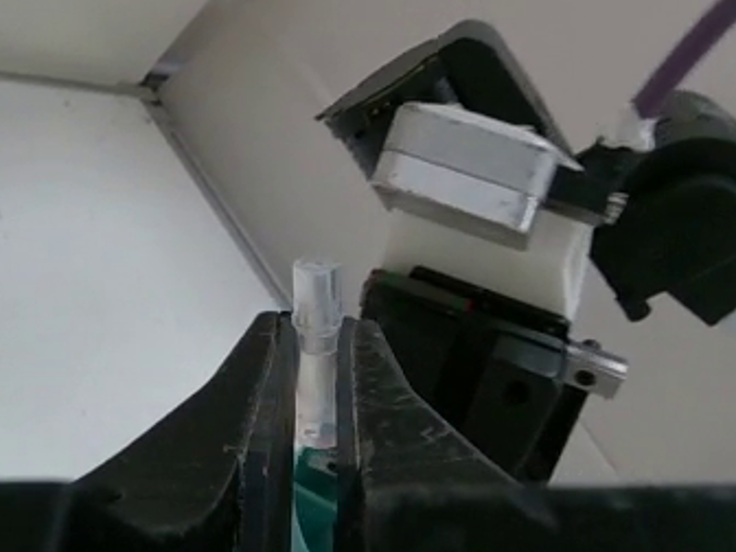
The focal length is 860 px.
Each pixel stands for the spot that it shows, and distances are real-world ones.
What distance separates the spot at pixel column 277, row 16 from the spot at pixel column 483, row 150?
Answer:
0.758 meters
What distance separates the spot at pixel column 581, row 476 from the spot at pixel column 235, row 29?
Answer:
0.594 meters
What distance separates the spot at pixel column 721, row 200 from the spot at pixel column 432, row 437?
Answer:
0.225 meters
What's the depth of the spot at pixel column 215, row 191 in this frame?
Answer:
0.909 meters
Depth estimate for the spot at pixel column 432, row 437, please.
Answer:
0.092 meters
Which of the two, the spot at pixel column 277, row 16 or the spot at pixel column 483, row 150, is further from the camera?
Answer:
the spot at pixel column 277, row 16
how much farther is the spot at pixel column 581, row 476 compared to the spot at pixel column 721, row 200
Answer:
0.540 meters
